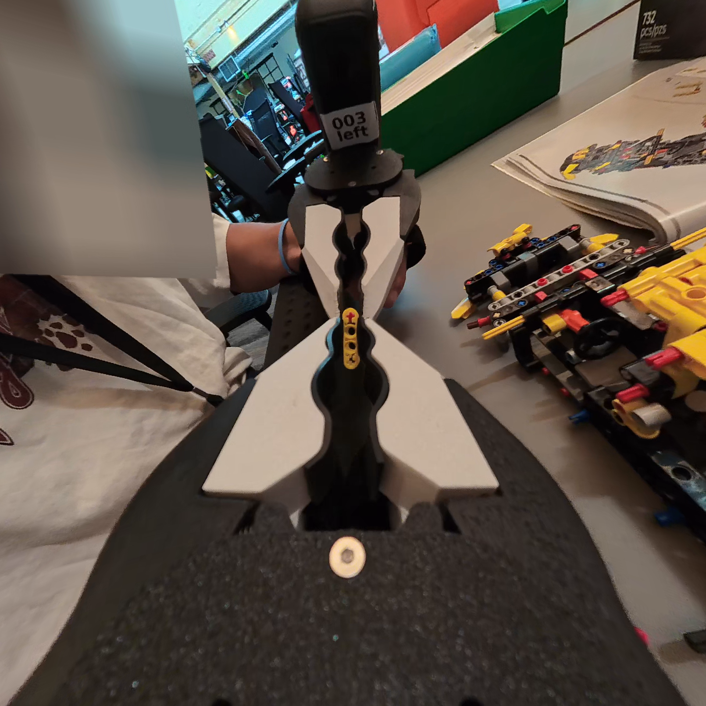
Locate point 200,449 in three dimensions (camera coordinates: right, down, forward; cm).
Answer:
(-3.7, 2.4, 7.3)

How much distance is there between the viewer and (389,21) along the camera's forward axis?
3.708 ft

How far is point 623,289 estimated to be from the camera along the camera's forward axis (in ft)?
0.399

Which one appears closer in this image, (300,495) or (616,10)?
(300,495)

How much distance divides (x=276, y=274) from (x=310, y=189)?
201 millimetres

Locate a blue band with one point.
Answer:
(281, 248)

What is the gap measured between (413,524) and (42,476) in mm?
266

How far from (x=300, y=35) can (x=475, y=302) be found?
197 millimetres

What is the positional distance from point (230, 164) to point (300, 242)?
1.360 meters

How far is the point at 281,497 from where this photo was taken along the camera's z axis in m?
0.066

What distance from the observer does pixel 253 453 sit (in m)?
0.071

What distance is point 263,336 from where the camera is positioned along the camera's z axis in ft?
6.398

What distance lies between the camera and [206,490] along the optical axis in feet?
0.209

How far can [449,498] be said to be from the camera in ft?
0.207

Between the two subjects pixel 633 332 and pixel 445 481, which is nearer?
pixel 445 481

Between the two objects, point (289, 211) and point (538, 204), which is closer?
point (289, 211)

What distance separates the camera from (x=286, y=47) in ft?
15.124

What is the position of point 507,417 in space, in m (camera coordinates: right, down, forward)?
(0.092, 0.038, 0.176)
